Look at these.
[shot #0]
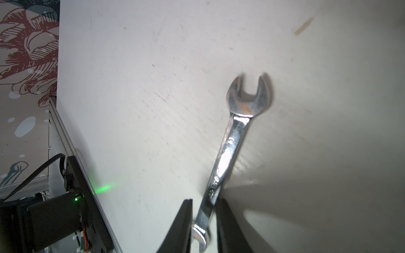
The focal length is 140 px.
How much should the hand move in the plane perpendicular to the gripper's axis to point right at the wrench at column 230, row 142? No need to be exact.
16 mm right, 42 mm up.
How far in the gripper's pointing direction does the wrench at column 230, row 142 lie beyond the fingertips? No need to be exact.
Approx. 8 mm.
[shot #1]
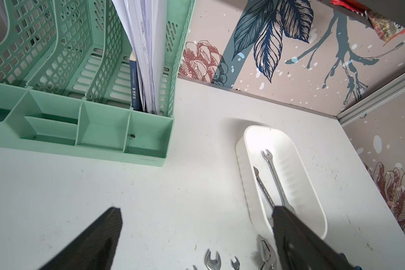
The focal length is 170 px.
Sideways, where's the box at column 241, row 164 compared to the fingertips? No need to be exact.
111 mm right.
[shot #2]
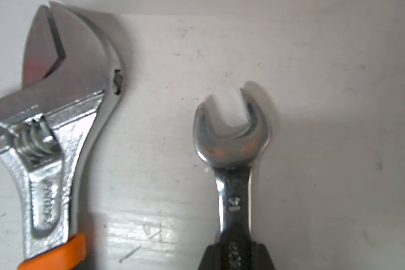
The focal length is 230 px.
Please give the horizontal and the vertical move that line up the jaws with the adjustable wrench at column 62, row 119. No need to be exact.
61 mm left, 52 mm up.
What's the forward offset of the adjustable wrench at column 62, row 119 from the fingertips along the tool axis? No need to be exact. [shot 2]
Approx. 12 mm.
